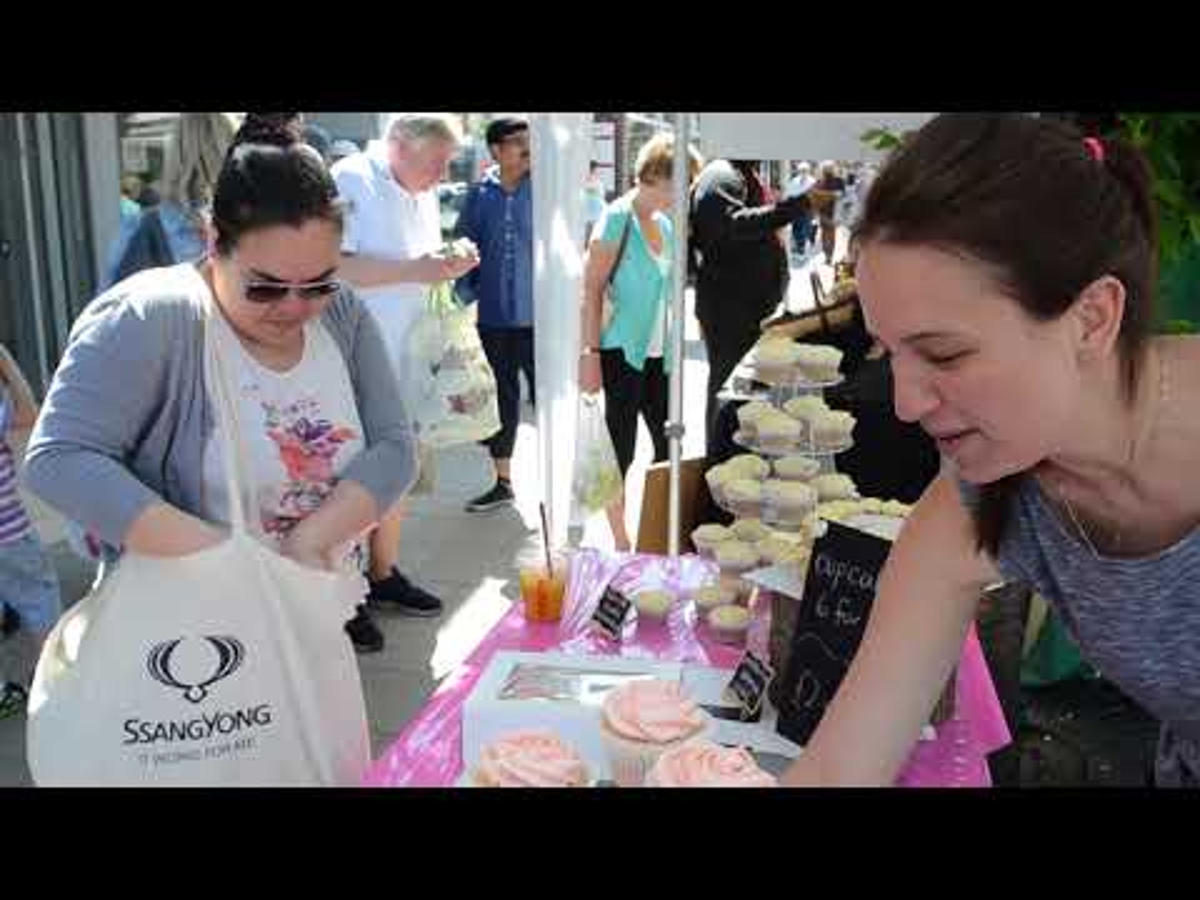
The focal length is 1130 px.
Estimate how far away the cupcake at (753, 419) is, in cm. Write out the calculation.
Edge pixels: (763, 400), (742, 430)
Real size ≈ 8.8 cm
Size in pixels = √((763 − 742)² + (430 − 400)²) = 37 px
Depth = focal length × real size ÷ size in pixels = 1130 × 8.8 ÷ 37 = 268.8 cm
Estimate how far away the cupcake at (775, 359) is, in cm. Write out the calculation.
Edge pixels: (776, 337), (776, 386)
Real size ≈ 12.8 cm
Size in pixels = 386 − 337 = 49 px
Depth = focal length × real size ÷ size in pixels = 1130 × 12.8 ÷ 49 = 295.2 cm
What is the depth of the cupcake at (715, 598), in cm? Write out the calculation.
Edge pixels: (695, 606), (737, 592)
Real size ≈ 8.9 cm
Size in pixels = √((737 − 695)² + (606 − 592)²) = 44 px
Depth = focal length × real size ÷ size in pixels = 1130 × 8.9 ÷ 44 = 228.6 cm
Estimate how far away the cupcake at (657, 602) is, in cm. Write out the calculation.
Edge pixels: (633, 602), (675, 602)
Real size ≈ 8.4 cm
Size in pixels = 675 − 633 = 42 px
Depth = focal length × real size ÷ size in pixels = 1130 × 8.4 ÷ 42 = 226.0 cm
